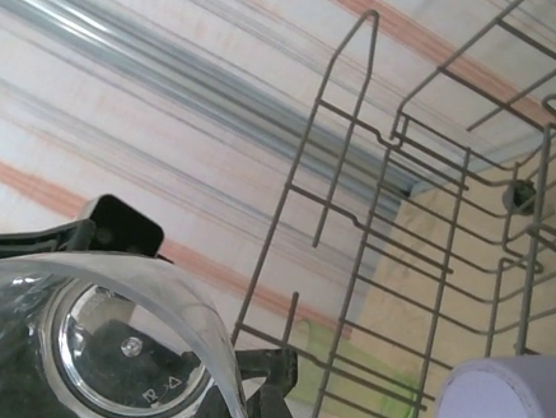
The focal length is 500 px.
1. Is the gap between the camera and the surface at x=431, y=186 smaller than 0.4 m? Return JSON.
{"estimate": false}
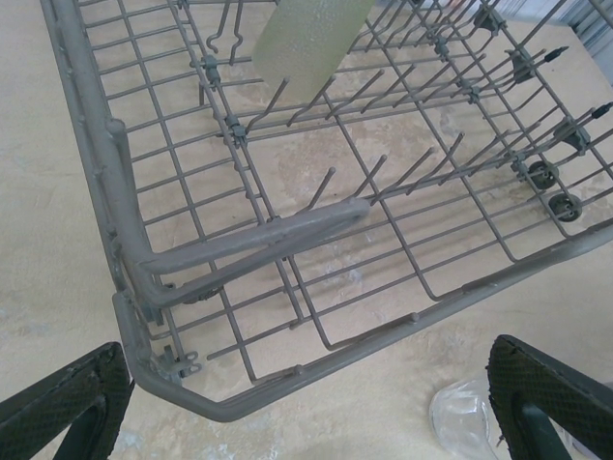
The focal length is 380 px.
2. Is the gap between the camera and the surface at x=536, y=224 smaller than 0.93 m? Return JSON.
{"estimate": true}
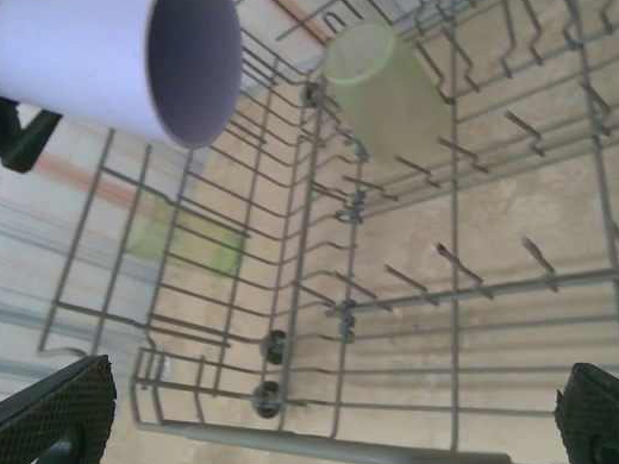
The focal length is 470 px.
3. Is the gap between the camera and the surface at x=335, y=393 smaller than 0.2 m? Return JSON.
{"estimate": false}
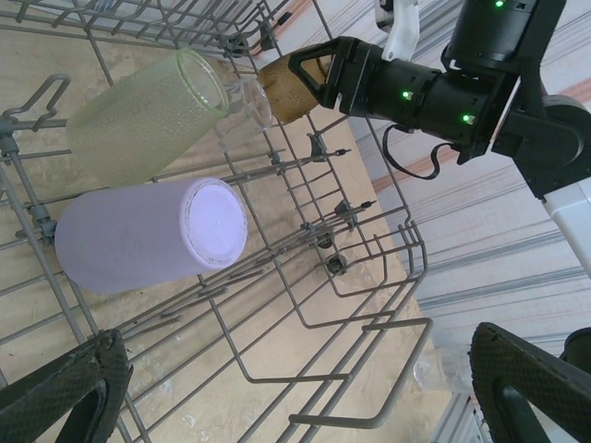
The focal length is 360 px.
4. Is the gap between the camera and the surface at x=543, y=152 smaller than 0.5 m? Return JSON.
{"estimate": true}
